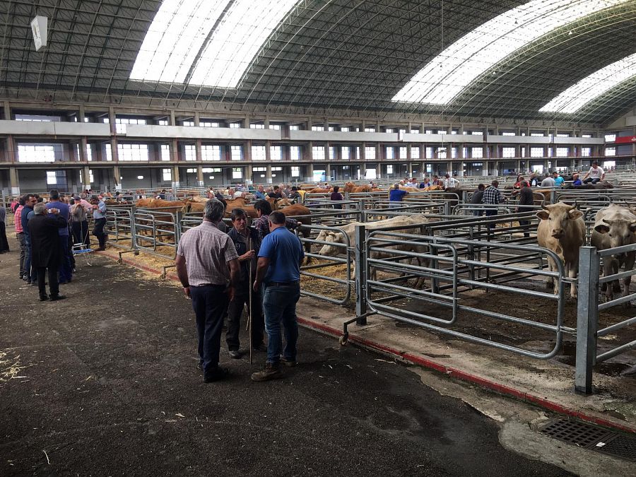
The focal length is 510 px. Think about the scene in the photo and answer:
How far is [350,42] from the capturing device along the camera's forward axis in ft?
174

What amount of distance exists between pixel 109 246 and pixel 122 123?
40.0 metres

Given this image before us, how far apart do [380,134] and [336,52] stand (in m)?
18.4

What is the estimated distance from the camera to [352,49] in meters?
54.3

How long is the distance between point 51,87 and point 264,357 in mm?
50980

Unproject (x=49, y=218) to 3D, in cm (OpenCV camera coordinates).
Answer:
(-560, -41, 1058)

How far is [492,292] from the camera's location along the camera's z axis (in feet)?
31.3

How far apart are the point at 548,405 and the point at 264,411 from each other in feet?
9.23

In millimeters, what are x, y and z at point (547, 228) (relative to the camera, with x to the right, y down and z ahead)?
(4087, -176, 9047)

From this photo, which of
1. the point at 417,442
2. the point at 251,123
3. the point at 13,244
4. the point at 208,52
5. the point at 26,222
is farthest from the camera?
the point at 251,123

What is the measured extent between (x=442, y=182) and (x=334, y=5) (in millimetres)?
25317

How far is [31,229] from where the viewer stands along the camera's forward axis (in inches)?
414

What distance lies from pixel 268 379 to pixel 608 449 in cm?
347

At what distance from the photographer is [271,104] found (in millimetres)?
62844

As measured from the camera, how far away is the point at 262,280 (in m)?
6.11

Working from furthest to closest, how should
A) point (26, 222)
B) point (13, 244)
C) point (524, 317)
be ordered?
point (13, 244), point (26, 222), point (524, 317)

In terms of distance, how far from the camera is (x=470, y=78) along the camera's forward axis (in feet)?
226

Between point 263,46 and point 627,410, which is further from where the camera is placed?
point 263,46

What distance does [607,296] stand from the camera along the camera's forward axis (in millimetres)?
8609

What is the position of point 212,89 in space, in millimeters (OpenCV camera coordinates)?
(-11727, -16551, 56344)

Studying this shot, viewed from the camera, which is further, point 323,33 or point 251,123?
point 251,123

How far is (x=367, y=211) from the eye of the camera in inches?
433
